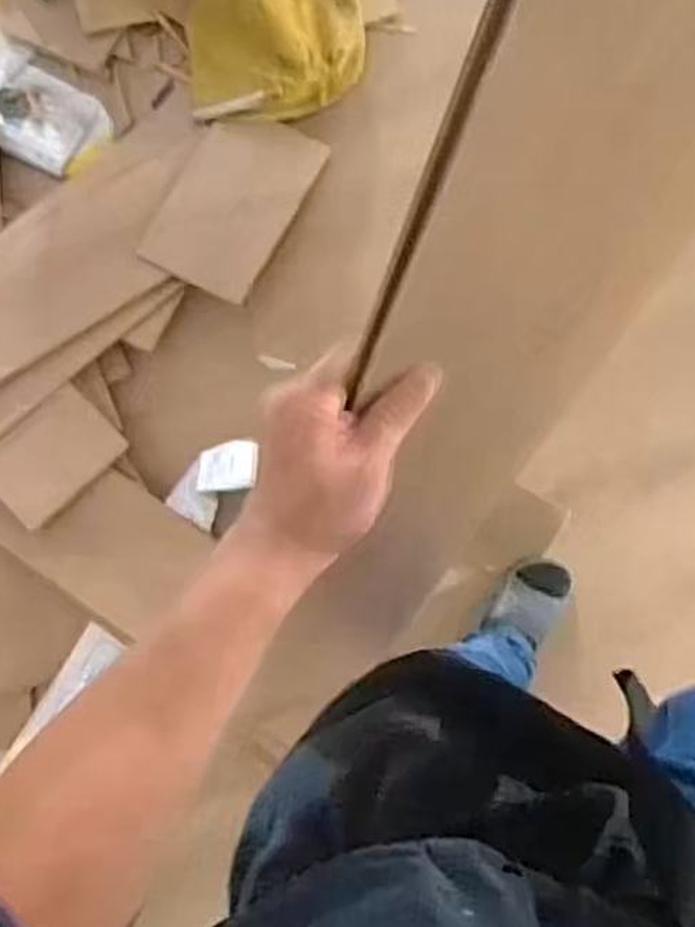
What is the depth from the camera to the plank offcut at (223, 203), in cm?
147.2
